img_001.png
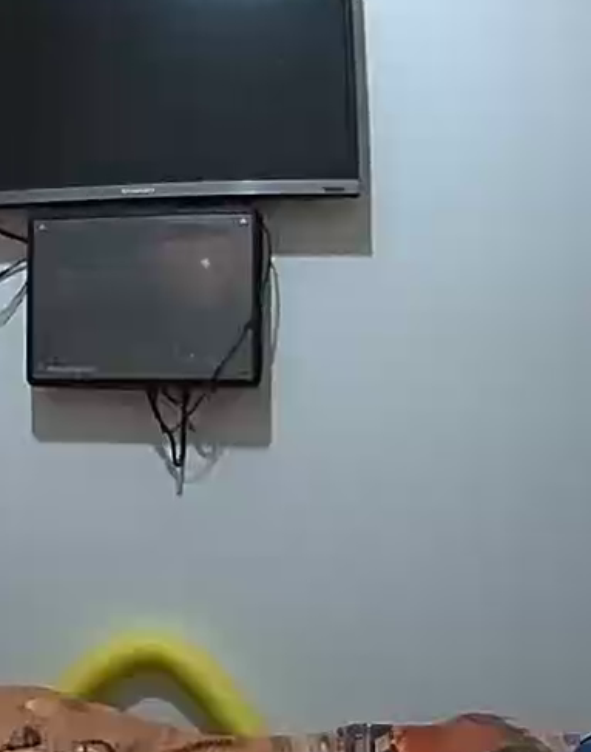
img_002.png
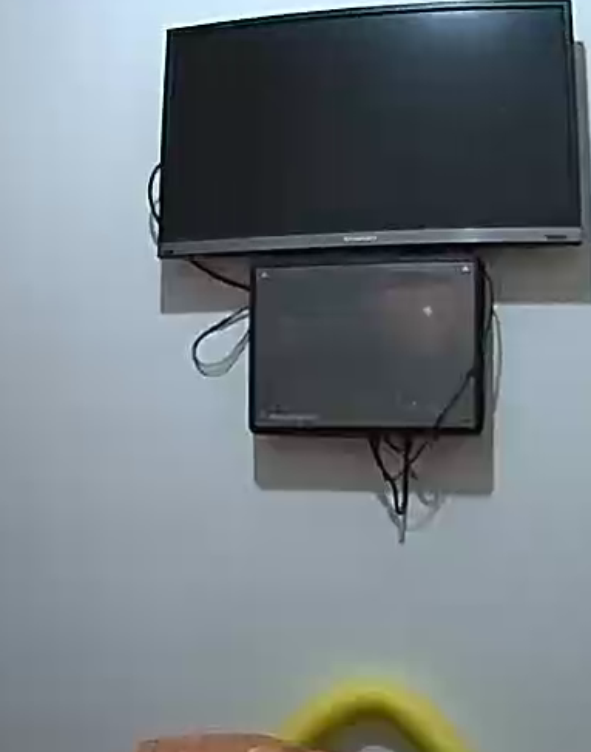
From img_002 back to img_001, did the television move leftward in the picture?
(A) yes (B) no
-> (A) yes
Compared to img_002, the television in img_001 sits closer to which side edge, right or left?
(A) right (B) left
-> (B) left
